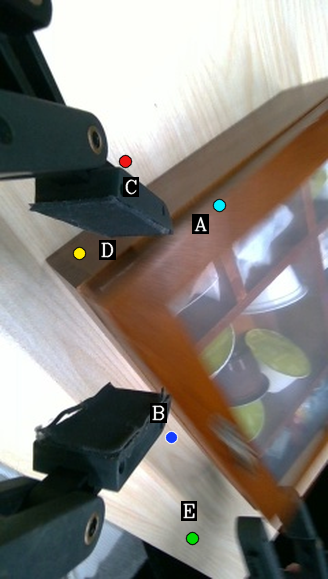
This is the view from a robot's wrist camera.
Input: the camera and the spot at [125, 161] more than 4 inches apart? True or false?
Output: true
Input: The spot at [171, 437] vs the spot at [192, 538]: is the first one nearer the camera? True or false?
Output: true
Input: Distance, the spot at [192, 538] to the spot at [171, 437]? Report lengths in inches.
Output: 6.0 inches
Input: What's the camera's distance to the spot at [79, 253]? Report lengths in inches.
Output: 5.1 inches
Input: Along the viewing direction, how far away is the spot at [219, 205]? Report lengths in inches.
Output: 4.0 inches
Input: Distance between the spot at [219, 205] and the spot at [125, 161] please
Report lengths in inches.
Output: 3.0 inches
